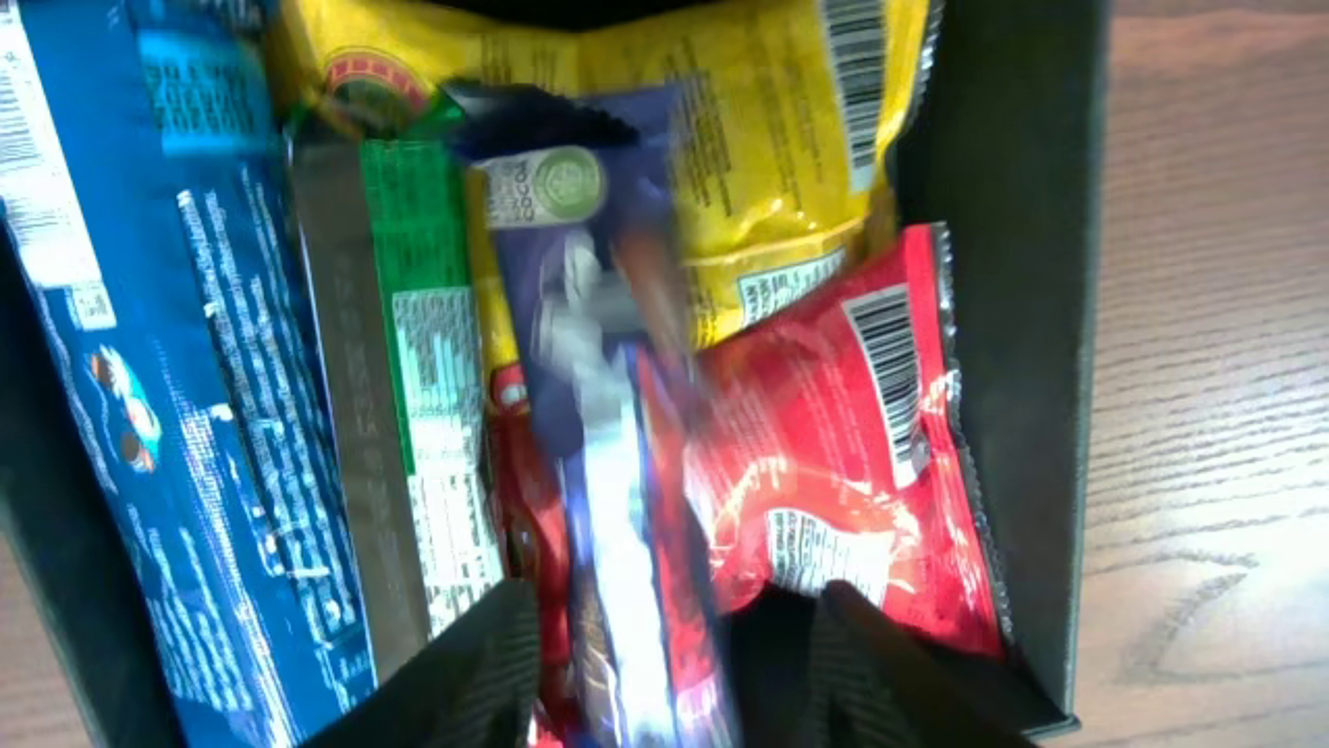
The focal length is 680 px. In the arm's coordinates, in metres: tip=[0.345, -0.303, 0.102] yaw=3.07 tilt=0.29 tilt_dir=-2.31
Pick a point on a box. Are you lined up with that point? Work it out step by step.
Box: at (993, 163)
Going straight down, the gripper lands at: (640, 536)
Gap right in the image ≈ 0.081 m
Gap up in the image ≈ 0.067 m
Image right, in the arm's axes = (cos(yaw), sin(yaw)) = (cos(3.07), sin(3.07)) = (-0.997, 0.072)
Image up, in the arm's axes = (-sin(yaw), cos(yaw)) = (-0.072, -0.997)
Move = gap right * image right + gap up * image up = 0.081 * (-0.997, 0.072) + 0.067 * (-0.072, -0.997) = (-0.086, -0.061) m
New position = tip + move = (0.345, -0.303) + (-0.086, -0.061) = (0.259, -0.364) m
Distance to move = sqrt((-0.086)^2 + (-0.061)^2) = 0.105 m
Lined up (within 0.02 m)? 0.105 >= 0.02, so no
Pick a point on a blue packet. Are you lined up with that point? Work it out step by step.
Blue packet: at (140, 165)
Going straight down, the gripper lands at: (640, 536)
Gap right in the image ≈ -0.075 m
Gap up in the image ≈ 0.062 m
Image right, in the arm's axes = (cos(yaw), sin(yaw)) = (cos(3.07), sin(3.07)) = (-0.997, 0.072)
Image up, in the arm's axes = (-sin(yaw), cos(yaw)) = (-0.072, -0.997)
Move = gap right * image right + gap up * image up = -0.075 * (-0.997, 0.072) + 0.062 * (-0.072, -0.997) = (0.070, -0.067) m
New position = tip + move = (0.345, -0.303) + (0.070, -0.067) = (0.415, -0.370) m
Distance to move = sqrt(0.070^2 + (-0.067)^2) = 0.097 m
Lined up (within 0.02 m)? 0.097 >= 0.02, so no
